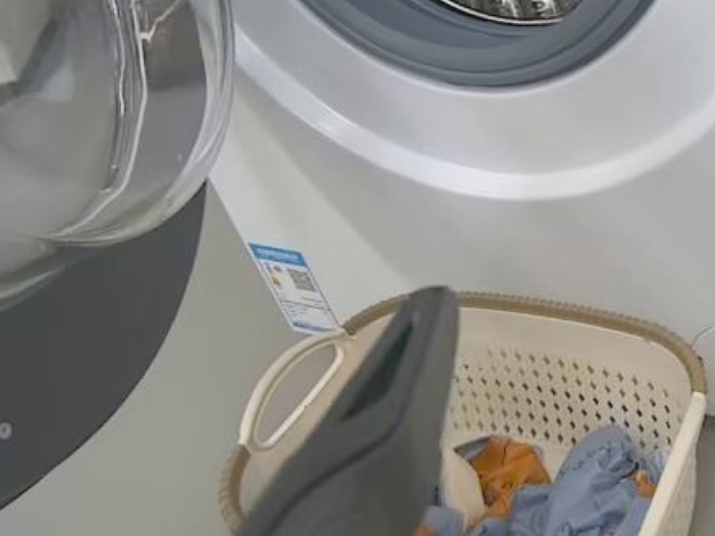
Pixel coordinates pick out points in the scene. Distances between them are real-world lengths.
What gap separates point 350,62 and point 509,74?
4.87 inches

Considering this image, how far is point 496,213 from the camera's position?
0.559 metres

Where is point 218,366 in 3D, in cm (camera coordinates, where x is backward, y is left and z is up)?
(-84.2, 12.5, -8.9)

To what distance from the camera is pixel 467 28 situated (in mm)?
526

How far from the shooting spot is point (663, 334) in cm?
50.3

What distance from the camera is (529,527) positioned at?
530 millimetres

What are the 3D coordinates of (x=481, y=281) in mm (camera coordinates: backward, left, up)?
(-618, -91, -10)

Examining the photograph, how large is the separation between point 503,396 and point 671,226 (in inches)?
8.50

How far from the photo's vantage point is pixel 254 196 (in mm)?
721

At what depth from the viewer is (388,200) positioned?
61.6 centimetres

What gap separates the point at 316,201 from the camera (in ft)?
2.204

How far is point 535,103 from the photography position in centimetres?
50.0

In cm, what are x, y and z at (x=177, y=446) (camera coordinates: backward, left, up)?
(-77.3, 14.6, -14.8)

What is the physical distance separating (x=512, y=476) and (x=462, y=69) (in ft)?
0.948

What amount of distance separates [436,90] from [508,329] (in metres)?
0.184

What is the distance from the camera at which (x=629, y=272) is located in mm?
521
